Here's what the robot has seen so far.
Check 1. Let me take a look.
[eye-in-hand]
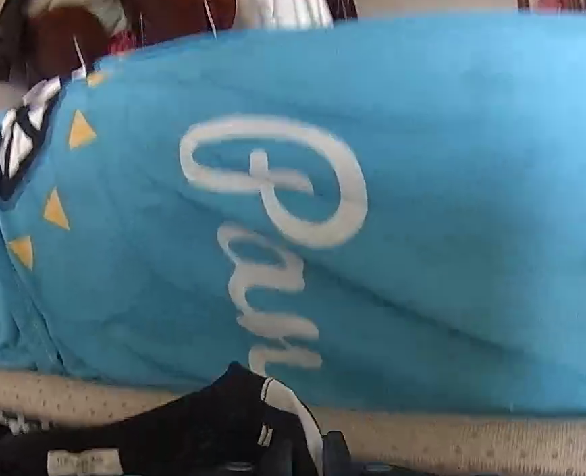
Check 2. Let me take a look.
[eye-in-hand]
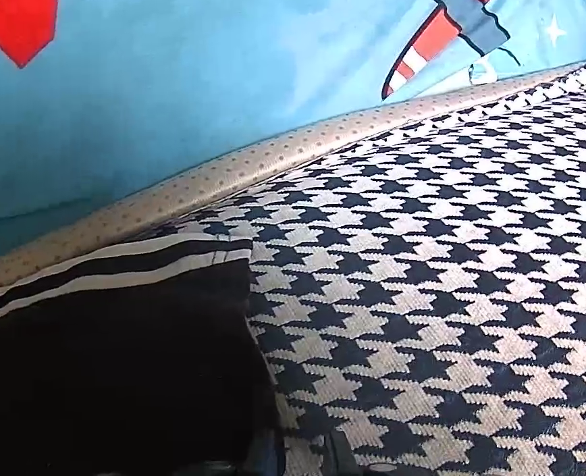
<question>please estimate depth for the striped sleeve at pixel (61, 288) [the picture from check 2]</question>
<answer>around 24.0 cm</answer>
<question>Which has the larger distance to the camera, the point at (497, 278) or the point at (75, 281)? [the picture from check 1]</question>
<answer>the point at (75, 281)</answer>
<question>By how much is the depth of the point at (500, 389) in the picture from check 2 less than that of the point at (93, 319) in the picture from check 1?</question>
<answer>8.0 cm</answer>
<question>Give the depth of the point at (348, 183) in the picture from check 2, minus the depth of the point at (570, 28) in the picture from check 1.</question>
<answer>11.8 cm</answer>
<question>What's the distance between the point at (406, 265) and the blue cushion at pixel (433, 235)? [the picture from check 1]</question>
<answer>around 1.6 cm</answer>
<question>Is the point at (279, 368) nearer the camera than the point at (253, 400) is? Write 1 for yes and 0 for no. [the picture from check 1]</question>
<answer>0</answer>
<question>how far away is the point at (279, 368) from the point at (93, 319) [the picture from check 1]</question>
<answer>around 10.8 cm</answer>
